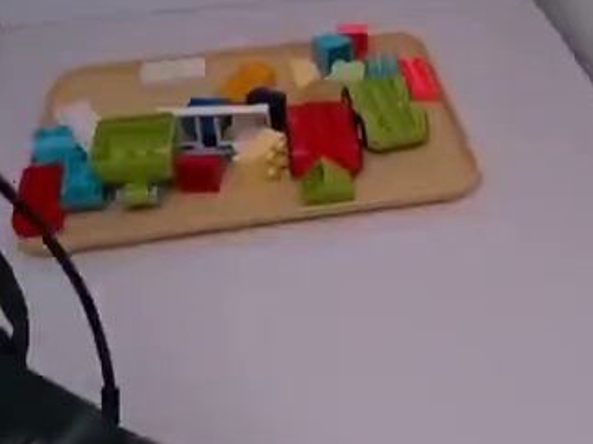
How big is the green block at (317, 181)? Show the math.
Actual span ≈ 4.4 cm
Edge pixels: (298, 183), (351, 178)
Span in the image = sqrt((351 - 298)^2 + (183 - 178)^2) = 53 px
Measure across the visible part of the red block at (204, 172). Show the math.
Actual span ≈ 3.8 cm
Edge pixels: (176, 172), (222, 172)
Span in the image = 222 - 176 = 46 px
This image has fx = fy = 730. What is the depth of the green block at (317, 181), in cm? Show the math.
Depth = focal length * actual span / span in the image = 730 * 4.4 / 53 = 60.6 cm
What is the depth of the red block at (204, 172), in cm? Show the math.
Depth = focal length * actual span / span in the image = 730 * 3.8 / 46 = 60.3 cm
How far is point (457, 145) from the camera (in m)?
0.655
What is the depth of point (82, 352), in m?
0.490
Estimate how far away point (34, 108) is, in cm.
70.7
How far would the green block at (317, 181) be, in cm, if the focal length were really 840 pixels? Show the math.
Depth = focal length * actual span / span in the image = 840 * 4.4 / 53 = 69.7 cm
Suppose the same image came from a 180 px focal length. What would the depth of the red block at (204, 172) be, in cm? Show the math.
Depth = focal length * actual span / span in the image = 180 * 3.8 / 46 = 14.9 cm
